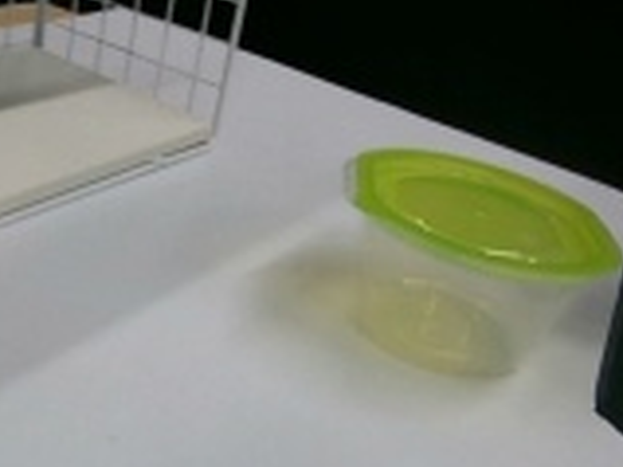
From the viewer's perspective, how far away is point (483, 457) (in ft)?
1.086

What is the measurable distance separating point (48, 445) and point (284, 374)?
104 millimetres

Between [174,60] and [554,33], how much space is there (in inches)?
13.78

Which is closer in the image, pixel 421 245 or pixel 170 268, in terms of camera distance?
pixel 421 245

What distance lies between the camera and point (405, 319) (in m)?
0.372

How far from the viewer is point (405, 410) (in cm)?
34.2

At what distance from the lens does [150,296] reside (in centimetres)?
36.0

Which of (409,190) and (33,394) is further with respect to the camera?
(409,190)

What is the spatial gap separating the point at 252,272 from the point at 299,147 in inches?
6.81

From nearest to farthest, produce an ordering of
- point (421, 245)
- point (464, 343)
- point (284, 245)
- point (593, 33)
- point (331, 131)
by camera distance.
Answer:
1. point (421, 245)
2. point (464, 343)
3. point (284, 245)
4. point (331, 131)
5. point (593, 33)

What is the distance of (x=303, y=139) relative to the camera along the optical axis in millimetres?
570

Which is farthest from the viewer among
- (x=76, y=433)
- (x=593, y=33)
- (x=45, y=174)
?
(x=593, y=33)

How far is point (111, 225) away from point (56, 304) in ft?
0.249

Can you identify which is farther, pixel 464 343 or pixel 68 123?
pixel 68 123

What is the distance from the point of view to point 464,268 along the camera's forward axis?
0.339 meters

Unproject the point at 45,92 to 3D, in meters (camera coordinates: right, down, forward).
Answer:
(-0.159, -0.086, 0.493)

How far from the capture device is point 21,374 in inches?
11.50

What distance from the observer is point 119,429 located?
11.14 inches

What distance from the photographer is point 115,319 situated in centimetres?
33.8

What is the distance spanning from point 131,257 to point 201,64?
289 millimetres

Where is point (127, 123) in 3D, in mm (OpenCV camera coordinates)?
(-107, -64, 486)

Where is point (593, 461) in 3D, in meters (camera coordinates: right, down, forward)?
(0.100, 0.084, 0.347)

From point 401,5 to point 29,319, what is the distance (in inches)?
23.76
